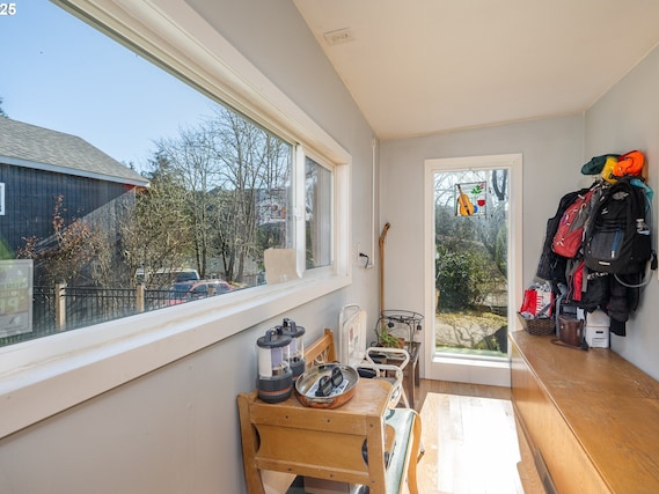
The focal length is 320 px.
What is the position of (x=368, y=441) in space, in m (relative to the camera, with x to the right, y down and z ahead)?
(0.12, 0.58, 0.97)

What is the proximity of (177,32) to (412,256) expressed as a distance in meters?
2.91

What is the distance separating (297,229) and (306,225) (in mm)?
134

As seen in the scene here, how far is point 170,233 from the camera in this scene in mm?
977

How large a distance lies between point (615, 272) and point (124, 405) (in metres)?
2.50

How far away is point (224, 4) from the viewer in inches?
39.6

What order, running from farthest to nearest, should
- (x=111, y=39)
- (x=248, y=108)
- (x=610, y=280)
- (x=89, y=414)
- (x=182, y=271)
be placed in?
(x=610, y=280)
(x=248, y=108)
(x=182, y=271)
(x=111, y=39)
(x=89, y=414)

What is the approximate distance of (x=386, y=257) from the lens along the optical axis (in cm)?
348

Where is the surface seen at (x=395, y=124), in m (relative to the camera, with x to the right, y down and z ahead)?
(0.62, -1.15, 3.03)

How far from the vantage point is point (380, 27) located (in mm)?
1708

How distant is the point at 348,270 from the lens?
2301mm

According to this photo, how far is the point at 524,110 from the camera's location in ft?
9.09

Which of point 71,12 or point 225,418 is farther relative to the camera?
point 225,418

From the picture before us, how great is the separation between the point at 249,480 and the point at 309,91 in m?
1.70

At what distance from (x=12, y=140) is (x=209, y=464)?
3.11 feet

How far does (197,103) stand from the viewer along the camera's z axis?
1075 millimetres

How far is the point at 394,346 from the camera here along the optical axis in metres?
2.79

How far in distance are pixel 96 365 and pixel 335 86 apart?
198 centimetres

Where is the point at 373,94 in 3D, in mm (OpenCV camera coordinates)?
(334, -1151, 2438)

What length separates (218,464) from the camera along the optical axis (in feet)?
3.32

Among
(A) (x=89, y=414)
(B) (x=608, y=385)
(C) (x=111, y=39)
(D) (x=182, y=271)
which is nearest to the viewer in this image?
(A) (x=89, y=414)

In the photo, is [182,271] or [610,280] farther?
[610,280]
